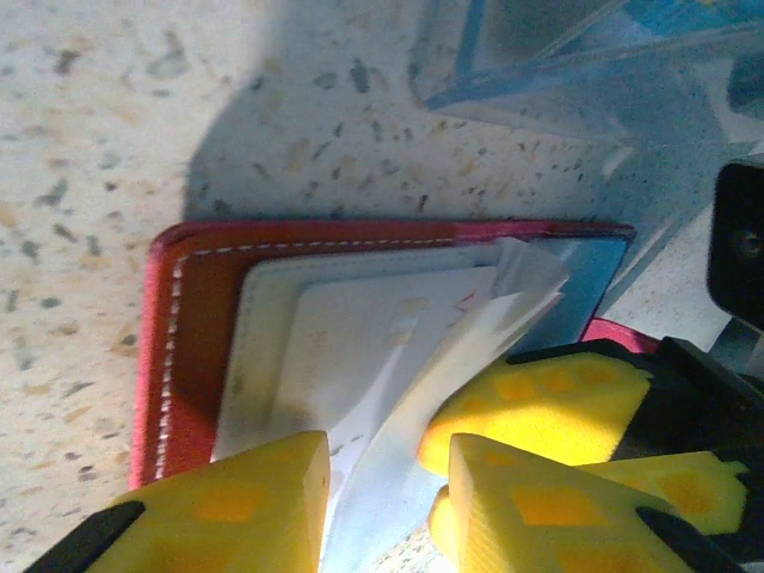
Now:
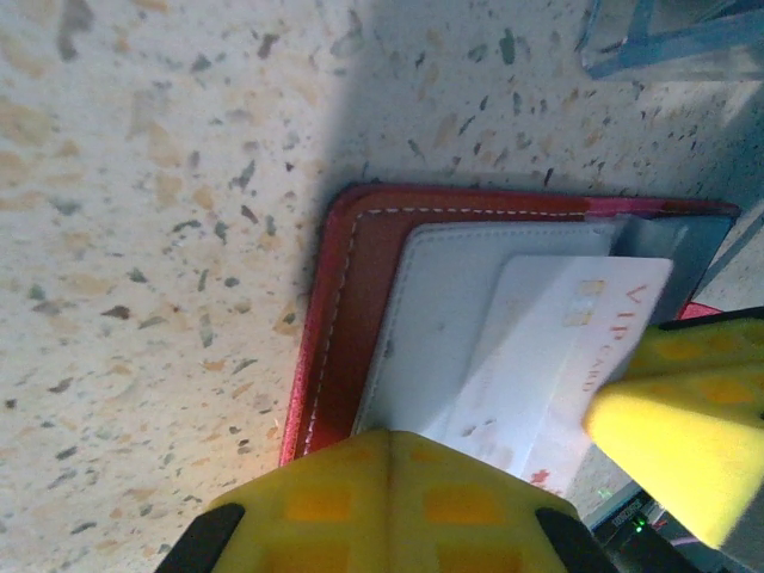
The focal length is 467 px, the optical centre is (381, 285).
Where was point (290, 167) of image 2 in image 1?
[112, 187]
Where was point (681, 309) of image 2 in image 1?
[581, 332]
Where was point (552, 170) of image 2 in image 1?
[426, 196]
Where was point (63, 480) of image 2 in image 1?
out of view
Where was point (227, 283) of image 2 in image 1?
[45, 304]
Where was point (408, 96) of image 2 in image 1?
[248, 120]
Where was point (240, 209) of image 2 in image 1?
[52, 228]
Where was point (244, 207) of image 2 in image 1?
[57, 226]
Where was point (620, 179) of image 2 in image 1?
[504, 207]
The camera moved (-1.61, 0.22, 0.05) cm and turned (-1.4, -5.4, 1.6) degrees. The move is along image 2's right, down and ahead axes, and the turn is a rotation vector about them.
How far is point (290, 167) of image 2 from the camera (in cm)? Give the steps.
Match in image 1: (112, 187)
Lens distortion: small
With the camera's turn undone = (112, 187) rotated by (1.4, 5.4, -1.6) degrees = (164, 187)
Parallax in x = 164 − 290 = -126 px
Pixels from centre = 164 − 381 = -217 px
Depth = (focal length × move right − pixels from centre × move ahead) / parallax = (467 × (-1.61) − (-217) × 0.05) / (-126) = (-751.87 − (-10.85)) / (-126) = -741.02 / (-126) = 5.9 cm
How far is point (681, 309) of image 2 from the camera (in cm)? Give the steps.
Match in image 1: (581, 332)
Lens distortion: small
With the camera's turn undone = (581, 332) rotated by (1.4, 5.4, -1.6) degrees = (636, 316)
Parallax in x = 636 − 681 = -45 px
Pixels from centre = 636 − 381 = 255 px
Depth = (focal length × move right − pixels from centre × move ahead) / parallax = (467 × (-1.61) − 255 × 0.05) / (-45) = (-751.87 − 12.75) / (-45) = -764.62 / (-45) = 17.0 cm
